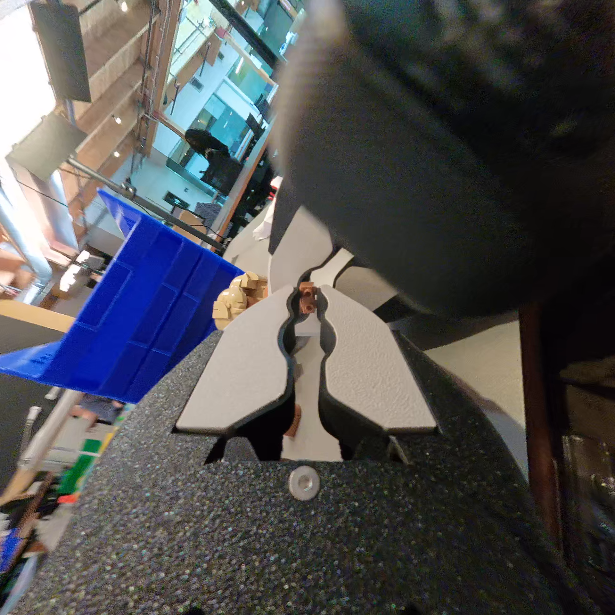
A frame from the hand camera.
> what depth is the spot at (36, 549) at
3103 millimeters
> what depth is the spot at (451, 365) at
132 millimeters
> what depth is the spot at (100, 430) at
3026 millimeters
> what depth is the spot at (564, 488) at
98 millimeters
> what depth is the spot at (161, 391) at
73 millimeters
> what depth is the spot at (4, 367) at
254 millimeters
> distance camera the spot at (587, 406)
103 millimeters
